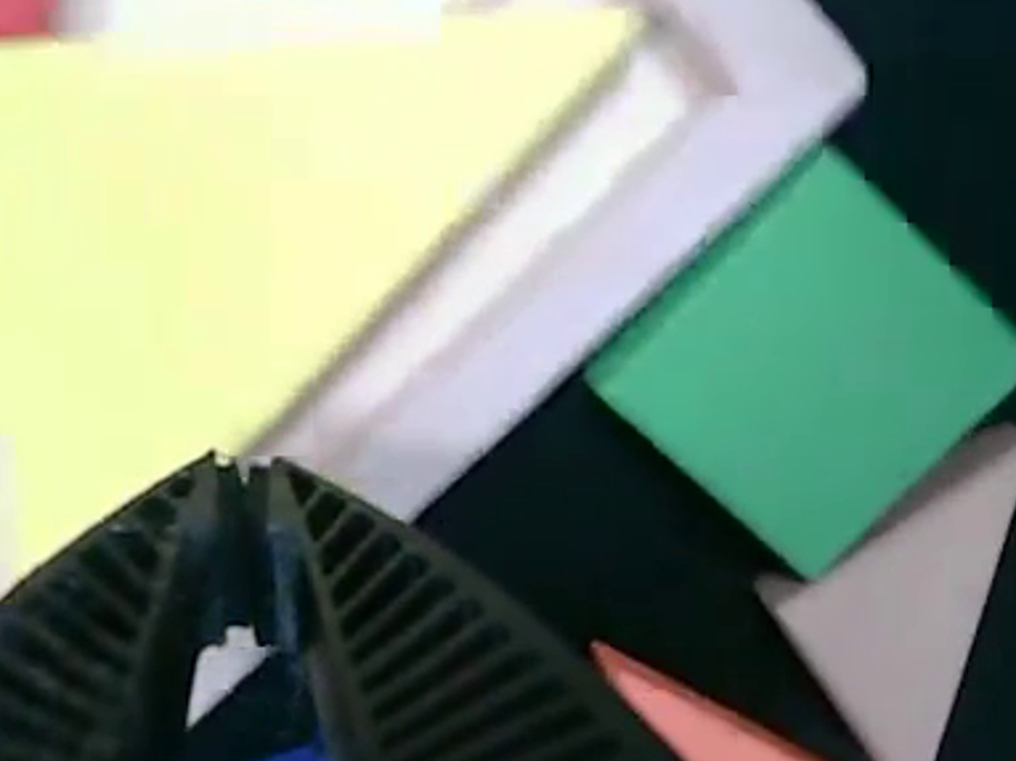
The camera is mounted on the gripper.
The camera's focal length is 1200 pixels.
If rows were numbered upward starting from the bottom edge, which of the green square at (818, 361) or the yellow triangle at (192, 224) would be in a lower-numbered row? the green square
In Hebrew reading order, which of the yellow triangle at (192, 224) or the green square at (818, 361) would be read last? the yellow triangle
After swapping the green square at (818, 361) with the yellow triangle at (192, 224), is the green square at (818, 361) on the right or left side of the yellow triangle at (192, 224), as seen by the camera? left
